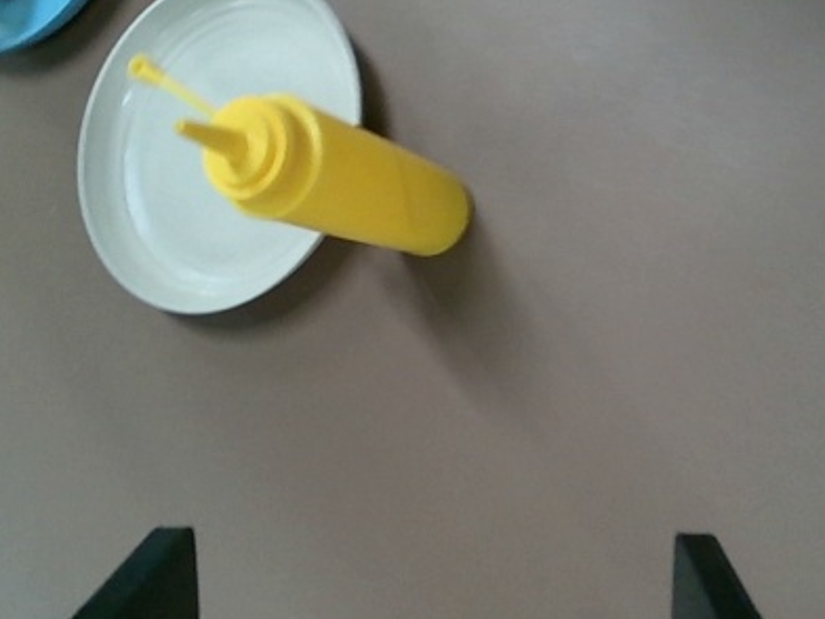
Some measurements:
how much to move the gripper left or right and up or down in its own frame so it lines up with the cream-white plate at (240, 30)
Left by 13.6 cm, then up by 15.4 cm.
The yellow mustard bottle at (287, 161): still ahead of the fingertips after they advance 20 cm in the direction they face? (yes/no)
No.
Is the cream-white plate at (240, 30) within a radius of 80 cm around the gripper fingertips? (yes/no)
Yes.
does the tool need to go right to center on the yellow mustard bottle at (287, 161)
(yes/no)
No.
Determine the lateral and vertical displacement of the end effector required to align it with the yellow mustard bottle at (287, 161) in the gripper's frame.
Left by 6.0 cm, then up by 7.8 cm.
